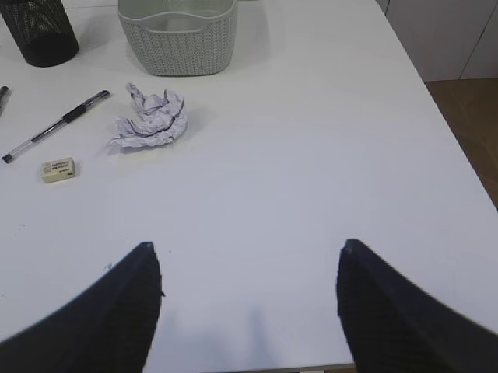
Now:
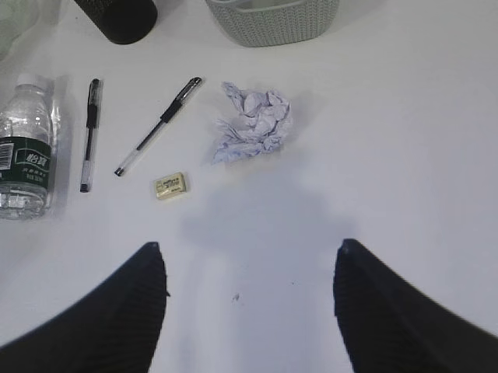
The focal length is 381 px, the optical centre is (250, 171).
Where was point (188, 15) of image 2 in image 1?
[107, 52]
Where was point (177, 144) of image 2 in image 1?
[74, 139]
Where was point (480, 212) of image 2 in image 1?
[335, 191]
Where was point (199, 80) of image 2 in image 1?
[107, 93]
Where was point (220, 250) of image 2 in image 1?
[100, 224]
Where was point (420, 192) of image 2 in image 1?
[289, 177]
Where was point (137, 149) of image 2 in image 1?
[32, 141]
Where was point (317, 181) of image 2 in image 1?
[204, 169]
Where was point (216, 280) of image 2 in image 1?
[90, 251]
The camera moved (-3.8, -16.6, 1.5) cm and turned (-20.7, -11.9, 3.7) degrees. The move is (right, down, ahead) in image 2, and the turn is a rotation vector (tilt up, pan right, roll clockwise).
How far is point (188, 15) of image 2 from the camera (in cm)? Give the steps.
Match in image 1: (107, 52)
Lens distortion: small
With the camera's turn undone = (107, 52) rotated by (20.7, 11.9, -3.7) degrees = (161, -104)
Parallax in y = -104 - 15 = -119 px
Pixels from centre = -104 - 171 = -275 px
Depth = (focal length × move down - pixels from centre × move ahead) / parallax = (381 × (-16.6) - (-275) × 1.5) / (-119) = (-6324.6 - (-412.5)) / (-119) = -5912.1 / (-119) = 49.7 cm
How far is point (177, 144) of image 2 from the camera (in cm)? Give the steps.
Match in image 1: (74, 139)
Lens distortion: small
With the camera's turn undone = (74, 139) rotated by (20.7, 11.9, -3.7) degrees = (146, 7)
Parallax in y = 7 - 144 = -137 px
Pixels from centre = 7 - 171 = -164 px
Depth = (focal length × move down - pixels from centre × move ahead) / parallax = (381 × (-16.6) - (-164) × 1.5) / (-137) = (-6324.6 - (-246)) / (-137) = -6078.6 / (-137) = 44.4 cm
